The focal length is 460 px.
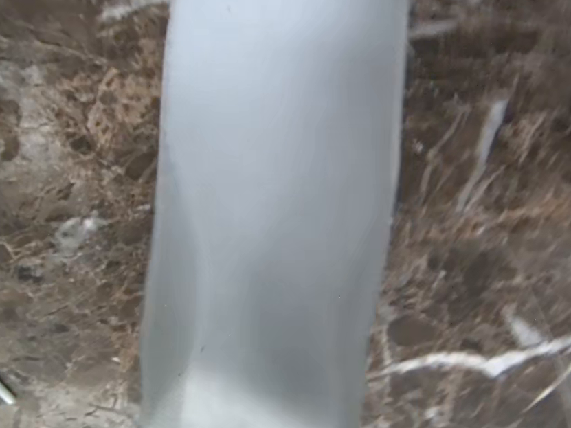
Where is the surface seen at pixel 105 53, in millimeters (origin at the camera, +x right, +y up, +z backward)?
(-63, 51, -162)

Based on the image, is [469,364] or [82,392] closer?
[82,392]

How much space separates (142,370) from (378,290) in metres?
0.090

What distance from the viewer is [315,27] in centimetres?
17.5

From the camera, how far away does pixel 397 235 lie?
177mm

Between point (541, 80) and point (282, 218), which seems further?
point (541, 80)

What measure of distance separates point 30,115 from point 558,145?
0.196 meters

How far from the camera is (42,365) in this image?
0.150 m

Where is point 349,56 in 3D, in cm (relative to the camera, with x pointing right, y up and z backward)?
(2.2, 5.2, -17.7)

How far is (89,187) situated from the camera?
15.8cm

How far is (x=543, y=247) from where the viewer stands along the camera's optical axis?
187 millimetres

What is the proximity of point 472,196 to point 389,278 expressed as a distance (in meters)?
0.043

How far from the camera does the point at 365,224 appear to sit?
17.5cm

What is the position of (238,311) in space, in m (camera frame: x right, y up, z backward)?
(-0.017, -0.033, -0.164)

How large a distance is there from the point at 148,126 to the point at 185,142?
0.045ft

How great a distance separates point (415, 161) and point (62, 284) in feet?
0.441

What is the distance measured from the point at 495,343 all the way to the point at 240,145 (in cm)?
12.0

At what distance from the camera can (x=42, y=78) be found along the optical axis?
158mm

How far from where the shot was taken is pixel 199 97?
16.7 cm

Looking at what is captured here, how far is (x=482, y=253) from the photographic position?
182 mm
